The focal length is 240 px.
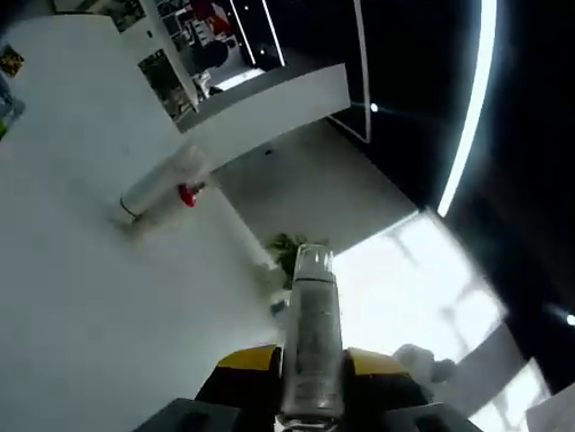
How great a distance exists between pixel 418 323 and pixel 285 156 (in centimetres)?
283.4

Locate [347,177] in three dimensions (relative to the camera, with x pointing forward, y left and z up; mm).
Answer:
(3138, -790, 526)

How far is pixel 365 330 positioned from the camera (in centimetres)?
210.1

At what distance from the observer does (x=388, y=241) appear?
256.1 centimetres

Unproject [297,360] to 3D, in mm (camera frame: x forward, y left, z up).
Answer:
(88, -3, -60)

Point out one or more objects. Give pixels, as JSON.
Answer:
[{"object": "clear bottle", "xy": [312, 340]}]

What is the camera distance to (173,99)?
2.81 metres

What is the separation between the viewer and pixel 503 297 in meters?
1.83

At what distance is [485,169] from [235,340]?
2473 millimetres

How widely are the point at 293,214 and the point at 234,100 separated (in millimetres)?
1567

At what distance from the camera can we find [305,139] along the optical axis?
369.4 centimetres

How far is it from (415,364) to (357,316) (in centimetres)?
223.5

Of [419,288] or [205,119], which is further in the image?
[205,119]

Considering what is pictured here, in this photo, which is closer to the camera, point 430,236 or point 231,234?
point 231,234

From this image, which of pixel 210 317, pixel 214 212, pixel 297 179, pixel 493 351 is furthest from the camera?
pixel 297 179

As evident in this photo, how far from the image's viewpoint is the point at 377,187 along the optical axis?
2960mm

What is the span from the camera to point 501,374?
137.7cm

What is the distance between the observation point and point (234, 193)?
11.116 ft
